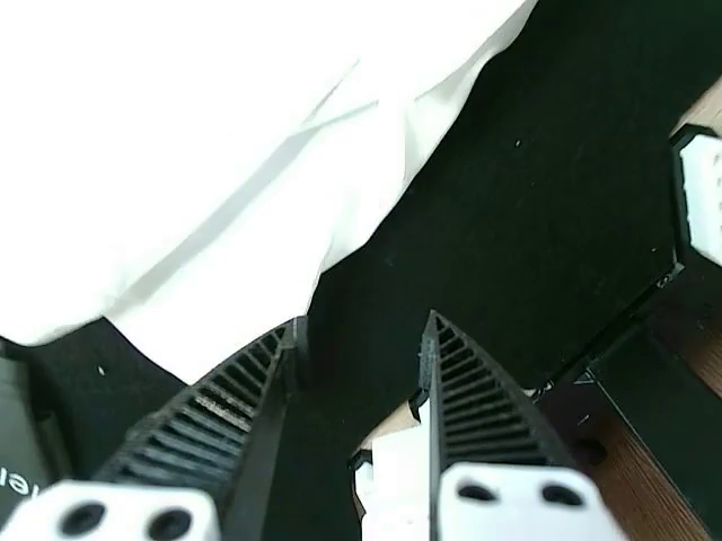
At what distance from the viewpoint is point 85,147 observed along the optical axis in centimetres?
23.3

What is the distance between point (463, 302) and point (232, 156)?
0.130m

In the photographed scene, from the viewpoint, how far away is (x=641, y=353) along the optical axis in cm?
26.4

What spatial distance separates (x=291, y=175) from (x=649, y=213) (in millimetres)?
169

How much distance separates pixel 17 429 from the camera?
0.853ft

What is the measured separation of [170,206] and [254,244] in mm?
42

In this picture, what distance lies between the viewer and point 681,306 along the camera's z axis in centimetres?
26.1

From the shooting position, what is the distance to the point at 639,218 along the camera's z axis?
243 mm

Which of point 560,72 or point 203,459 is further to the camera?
point 560,72

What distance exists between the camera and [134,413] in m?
0.276

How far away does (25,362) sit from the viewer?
10.52 inches

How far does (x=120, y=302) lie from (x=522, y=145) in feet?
0.680

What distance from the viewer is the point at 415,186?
0.238 m

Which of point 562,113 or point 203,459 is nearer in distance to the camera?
point 203,459

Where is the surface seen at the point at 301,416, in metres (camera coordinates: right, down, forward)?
(-0.025, 0.083, 0.278)

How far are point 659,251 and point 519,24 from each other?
0.420ft

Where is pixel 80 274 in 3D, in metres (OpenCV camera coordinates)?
(-0.130, 0.006, 0.251)

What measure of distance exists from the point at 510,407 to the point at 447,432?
1.5 centimetres

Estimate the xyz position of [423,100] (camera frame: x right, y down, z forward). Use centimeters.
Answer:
(3.2, -6.9, 22.1)

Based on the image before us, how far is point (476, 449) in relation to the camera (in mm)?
87

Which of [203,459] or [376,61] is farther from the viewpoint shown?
[376,61]
